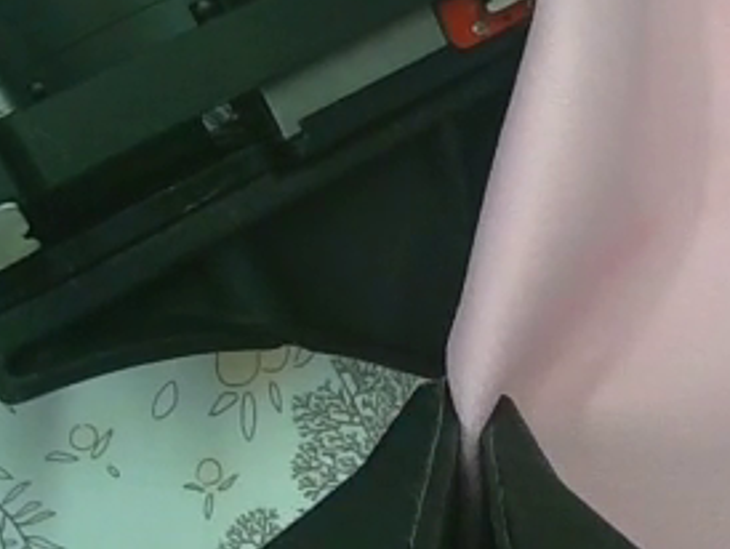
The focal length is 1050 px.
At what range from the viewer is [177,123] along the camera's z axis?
0.140 metres

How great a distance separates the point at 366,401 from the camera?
0.732ft

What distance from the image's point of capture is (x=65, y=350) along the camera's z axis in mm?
148

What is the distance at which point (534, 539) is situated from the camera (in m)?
0.088

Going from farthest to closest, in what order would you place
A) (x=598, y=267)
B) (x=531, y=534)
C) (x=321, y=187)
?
(x=598, y=267) > (x=321, y=187) > (x=531, y=534)

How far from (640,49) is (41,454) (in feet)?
0.497

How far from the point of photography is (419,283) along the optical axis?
171 millimetres

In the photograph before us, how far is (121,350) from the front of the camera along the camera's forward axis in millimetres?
150

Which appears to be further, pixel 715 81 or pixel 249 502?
pixel 249 502

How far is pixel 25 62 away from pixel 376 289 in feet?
0.200

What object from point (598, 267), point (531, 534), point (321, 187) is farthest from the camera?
point (598, 267)

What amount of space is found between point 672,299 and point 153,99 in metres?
0.108

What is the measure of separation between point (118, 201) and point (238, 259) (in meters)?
0.019

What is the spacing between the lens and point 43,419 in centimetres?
23.3

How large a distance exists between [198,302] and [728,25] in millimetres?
121

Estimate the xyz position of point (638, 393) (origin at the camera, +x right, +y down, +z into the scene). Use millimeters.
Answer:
(52, 23, 195)

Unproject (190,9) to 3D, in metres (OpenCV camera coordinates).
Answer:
(-0.023, -0.036, 0.146)

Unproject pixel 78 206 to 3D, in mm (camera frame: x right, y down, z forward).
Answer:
(-38, -9, 146)

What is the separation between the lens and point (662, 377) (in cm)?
19.6

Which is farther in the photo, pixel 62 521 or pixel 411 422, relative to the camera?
pixel 62 521

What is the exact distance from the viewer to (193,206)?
148mm

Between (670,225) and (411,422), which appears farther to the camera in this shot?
(670,225)

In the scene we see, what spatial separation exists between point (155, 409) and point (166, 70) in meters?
0.108
